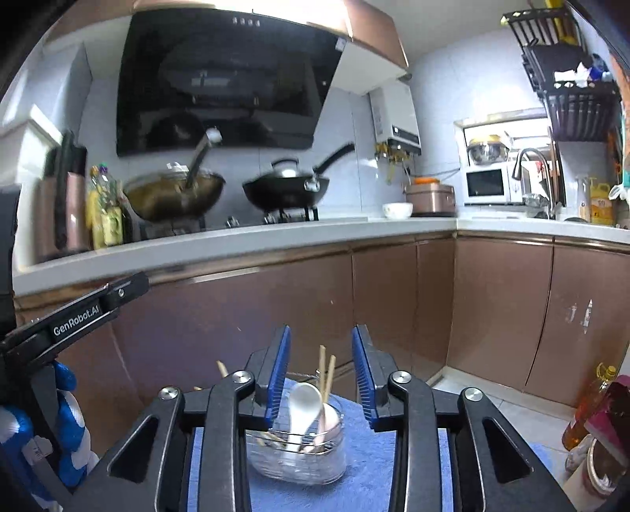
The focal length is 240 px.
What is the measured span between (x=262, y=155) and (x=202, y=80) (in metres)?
0.477

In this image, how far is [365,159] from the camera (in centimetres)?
134.7

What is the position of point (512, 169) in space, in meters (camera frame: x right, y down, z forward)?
(1.092, -0.562, 0.980)

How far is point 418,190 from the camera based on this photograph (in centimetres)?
132.4

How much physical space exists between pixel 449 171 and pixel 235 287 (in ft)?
5.105

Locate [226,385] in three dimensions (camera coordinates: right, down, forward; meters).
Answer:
(-0.034, 0.042, 0.076)

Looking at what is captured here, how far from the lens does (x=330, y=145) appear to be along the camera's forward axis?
1.209 meters

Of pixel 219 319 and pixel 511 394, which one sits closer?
pixel 219 319

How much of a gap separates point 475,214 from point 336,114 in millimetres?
1052

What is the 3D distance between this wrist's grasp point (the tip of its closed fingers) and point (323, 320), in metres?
0.469

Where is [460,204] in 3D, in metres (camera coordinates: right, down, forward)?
(0.916, -0.417, 1.373)

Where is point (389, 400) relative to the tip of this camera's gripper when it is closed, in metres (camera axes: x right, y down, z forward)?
(0.024, 0.012, -0.053)

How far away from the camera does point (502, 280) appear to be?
2.528 feet

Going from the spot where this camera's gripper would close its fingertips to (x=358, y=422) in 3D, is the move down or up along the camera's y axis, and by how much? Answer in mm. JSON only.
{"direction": "down", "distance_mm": 240}

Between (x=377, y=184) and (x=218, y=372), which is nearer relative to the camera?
(x=218, y=372)

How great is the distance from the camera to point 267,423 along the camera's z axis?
0.226 feet

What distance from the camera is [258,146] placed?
974mm

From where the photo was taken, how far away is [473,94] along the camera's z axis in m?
1.063

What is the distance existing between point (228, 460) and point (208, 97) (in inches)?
37.98

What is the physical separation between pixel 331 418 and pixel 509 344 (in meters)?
0.947

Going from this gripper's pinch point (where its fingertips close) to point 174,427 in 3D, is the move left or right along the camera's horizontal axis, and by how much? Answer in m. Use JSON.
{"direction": "left", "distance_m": 0.046}

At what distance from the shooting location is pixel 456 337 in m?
0.981

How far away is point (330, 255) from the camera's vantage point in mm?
580

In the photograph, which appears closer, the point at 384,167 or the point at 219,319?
the point at 219,319

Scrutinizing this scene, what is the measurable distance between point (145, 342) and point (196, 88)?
80.3 cm

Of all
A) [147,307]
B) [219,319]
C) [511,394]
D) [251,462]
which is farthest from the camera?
[511,394]

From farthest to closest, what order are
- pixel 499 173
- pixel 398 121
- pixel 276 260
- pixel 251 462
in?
pixel 398 121 → pixel 499 173 → pixel 276 260 → pixel 251 462
